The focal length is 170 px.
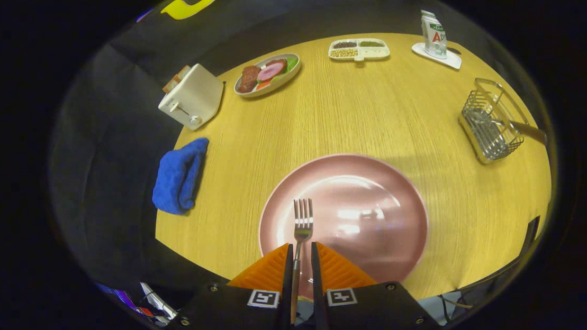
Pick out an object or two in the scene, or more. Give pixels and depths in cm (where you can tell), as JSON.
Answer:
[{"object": "silver wire cutlery holder", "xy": [489, 121]}, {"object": "round pink plate", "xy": [373, 212], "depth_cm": 17.9}, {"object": "silver metal fork", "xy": [302, 224], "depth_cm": 21.0}, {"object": "round wooden bench", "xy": [362, 112], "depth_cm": 24.9}]

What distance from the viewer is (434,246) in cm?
12.5

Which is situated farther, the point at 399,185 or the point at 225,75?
the point at 225,75

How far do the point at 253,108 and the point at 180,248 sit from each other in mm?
433

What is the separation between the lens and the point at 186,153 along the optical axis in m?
0.32

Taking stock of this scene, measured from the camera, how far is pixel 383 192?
18.1 cm

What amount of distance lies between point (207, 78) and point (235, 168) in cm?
34.6

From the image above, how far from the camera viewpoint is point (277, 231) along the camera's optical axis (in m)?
0.22

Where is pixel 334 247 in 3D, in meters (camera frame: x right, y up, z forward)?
(0.049, -0.115, 0.182)

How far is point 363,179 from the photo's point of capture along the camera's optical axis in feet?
0.65

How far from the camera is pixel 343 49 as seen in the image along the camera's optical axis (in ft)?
1.08

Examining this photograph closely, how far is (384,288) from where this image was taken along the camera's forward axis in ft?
0.18

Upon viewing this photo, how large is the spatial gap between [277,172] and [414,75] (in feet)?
1.16

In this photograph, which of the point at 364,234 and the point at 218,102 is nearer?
the point at 364,234

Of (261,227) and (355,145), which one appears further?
(355,145)

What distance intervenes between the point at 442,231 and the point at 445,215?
0.02 metres

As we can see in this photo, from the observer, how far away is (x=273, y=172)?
273 mm

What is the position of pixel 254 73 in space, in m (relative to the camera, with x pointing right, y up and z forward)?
(-0.113, 0.293, 0.402)
